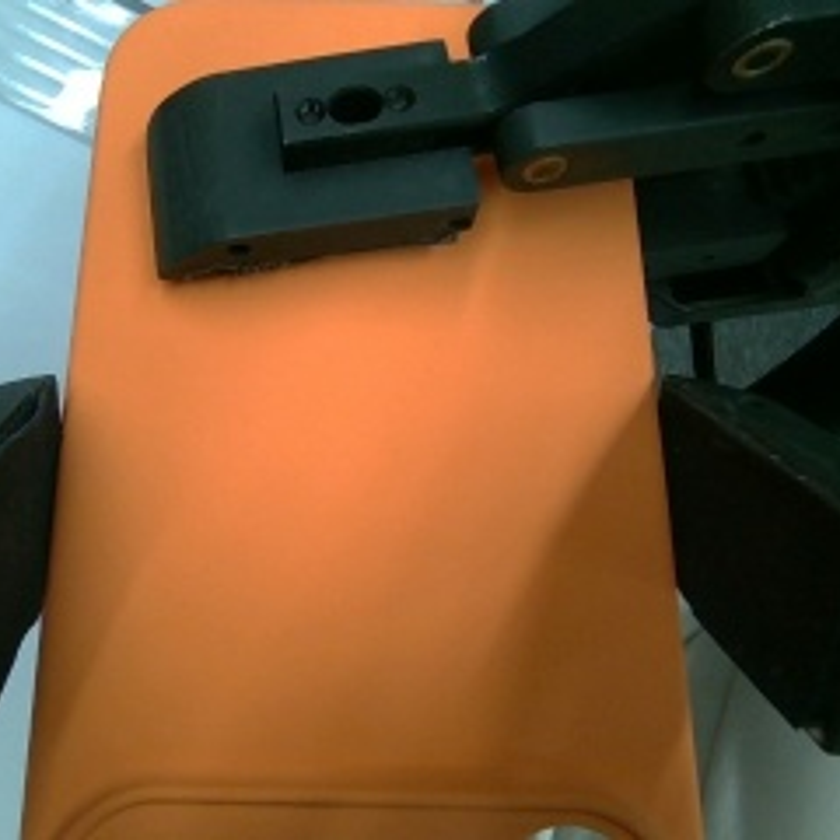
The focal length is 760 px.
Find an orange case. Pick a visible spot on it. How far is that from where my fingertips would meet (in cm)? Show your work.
Where the fingertips would meet: pixel (375, 434), depth: about 11.2 cm
Orange case: pixel (362, 656), depth: about 7.9 cm
Forward = object depth - fingertip depth = 7.9 - 11.2 = -3.3 cm
Right of the fingertips: about -0.4 cm
Down from the fingertips: about 2.3 cm
Straight-line distance = sqrt(forward^2 + right^2 + down^2) = sqrt((-3.3)^2 + (-0.4)^2 + 2.3^2) = 4.0 cm
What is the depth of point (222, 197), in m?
0.085
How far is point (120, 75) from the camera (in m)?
0.100
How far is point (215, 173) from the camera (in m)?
0.085
